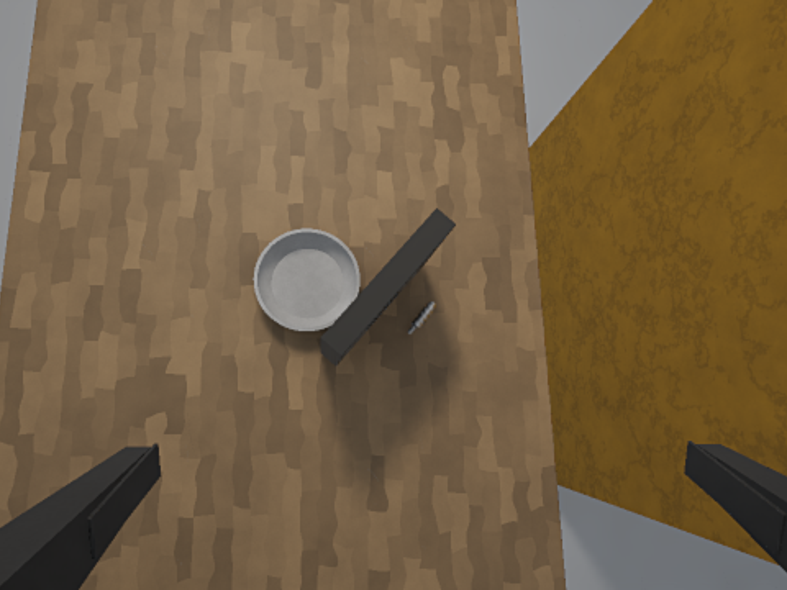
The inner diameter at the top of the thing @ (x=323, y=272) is 10.4 cm.
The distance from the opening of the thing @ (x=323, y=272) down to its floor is 2.0 cm.
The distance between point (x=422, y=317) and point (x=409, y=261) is 13.8 cm.
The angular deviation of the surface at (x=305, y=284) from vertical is 90°.
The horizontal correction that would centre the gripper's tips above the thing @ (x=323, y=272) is 14.1 cm.
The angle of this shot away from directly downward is 14°.
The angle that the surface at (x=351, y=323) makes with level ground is 0°.
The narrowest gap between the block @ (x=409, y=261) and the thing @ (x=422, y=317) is 3.0 cm.
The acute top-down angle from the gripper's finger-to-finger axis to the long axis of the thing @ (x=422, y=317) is 50°.
